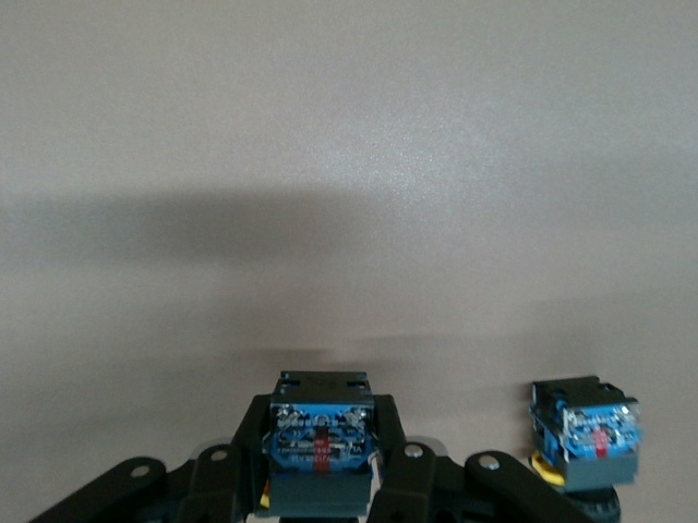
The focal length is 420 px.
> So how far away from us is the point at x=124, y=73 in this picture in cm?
17 cm
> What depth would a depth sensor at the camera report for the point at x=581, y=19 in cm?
17 cm
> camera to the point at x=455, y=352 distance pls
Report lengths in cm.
19 cm
